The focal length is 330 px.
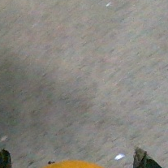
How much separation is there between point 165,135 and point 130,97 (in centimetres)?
4.4

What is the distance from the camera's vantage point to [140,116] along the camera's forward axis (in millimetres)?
292

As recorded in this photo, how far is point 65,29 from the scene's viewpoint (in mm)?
334

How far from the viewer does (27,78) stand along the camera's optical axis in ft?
0.98

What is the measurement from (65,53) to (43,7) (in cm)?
6.6

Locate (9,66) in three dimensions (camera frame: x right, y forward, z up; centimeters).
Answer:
(-7.1, 30.1, 1.6)

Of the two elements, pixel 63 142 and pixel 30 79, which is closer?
pixel 63 142

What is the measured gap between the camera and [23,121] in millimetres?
275

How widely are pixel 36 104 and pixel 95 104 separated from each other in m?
0.05

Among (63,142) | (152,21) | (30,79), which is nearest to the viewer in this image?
(63,142)

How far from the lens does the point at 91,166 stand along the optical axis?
0.09 meters

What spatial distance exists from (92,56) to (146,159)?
0.756ft

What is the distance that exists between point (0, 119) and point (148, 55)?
0.515 ft

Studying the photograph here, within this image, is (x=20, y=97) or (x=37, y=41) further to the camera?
(x=37, y=41)

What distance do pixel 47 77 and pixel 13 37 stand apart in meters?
0.06

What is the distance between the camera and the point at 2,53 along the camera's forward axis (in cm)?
30.8

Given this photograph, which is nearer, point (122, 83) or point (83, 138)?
point (83, 138)

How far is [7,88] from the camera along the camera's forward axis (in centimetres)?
29.0

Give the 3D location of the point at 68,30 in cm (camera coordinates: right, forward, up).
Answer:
(-1.6, 33.4, 5.5)

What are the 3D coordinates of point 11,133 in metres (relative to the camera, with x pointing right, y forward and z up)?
(-0.062, 0.267, -0.042)

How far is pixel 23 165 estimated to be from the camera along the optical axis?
255 millimetres

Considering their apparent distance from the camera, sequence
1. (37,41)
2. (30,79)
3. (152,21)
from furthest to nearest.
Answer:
1. (152,21)
2. (37,41)
3. (30,79)

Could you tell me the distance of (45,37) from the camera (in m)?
0.33
